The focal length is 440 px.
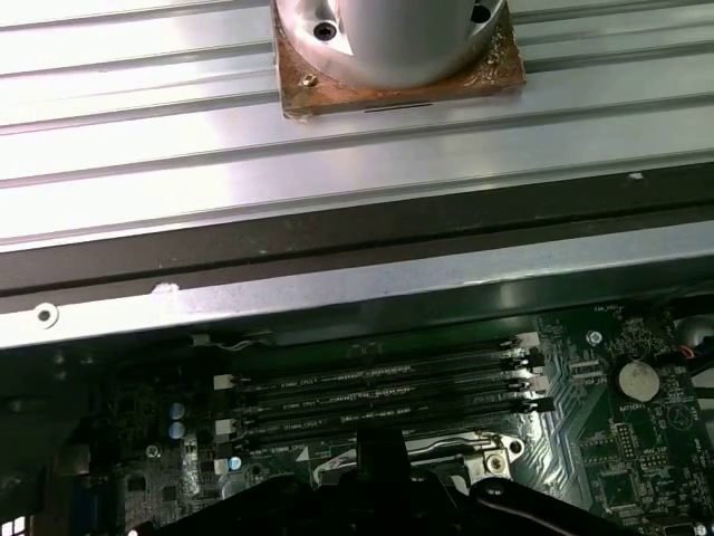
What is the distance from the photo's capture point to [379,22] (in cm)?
23.2

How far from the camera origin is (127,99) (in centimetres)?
28.9

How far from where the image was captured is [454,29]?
24.7 centimetres

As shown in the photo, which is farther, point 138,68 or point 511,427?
point 138,68

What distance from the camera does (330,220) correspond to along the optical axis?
0.09m

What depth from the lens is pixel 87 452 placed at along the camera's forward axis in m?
0.19

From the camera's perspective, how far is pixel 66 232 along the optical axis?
26.5cm

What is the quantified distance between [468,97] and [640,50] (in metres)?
0.12

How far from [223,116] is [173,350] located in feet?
0.54

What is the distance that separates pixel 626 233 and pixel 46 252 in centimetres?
11.3

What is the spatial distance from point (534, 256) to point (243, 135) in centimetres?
23.9

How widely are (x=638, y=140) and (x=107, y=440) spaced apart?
0.35 metres

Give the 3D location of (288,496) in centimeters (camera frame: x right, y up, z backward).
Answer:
(-1.6, -5.3, -10.5)

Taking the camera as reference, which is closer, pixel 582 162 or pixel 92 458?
pixel 92 458

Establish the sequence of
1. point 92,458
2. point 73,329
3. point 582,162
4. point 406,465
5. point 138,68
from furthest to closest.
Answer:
point 138,68 > point 582,162 > point 92,458 > point 406,465 > point 73,329

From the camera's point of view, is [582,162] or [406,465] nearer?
[406,465]

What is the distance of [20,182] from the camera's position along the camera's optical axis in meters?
0.27

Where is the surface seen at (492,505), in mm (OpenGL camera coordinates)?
(32, -54, -103)

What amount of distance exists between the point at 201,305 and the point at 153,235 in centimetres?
1.7

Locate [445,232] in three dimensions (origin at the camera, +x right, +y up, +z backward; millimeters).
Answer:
(17, 8, -84)

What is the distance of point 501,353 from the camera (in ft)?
0.73

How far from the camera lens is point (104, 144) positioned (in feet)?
0.92

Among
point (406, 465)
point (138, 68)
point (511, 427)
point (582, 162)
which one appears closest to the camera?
point (406, 465)
